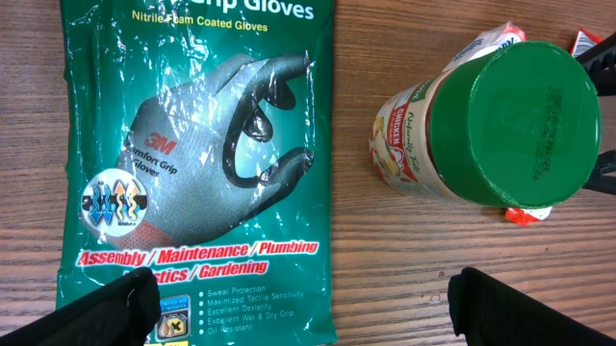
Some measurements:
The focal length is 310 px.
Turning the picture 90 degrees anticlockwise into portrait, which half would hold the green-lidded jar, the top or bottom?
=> top
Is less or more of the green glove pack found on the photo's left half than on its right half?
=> more
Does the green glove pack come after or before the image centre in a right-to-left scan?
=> after
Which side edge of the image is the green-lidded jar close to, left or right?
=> right
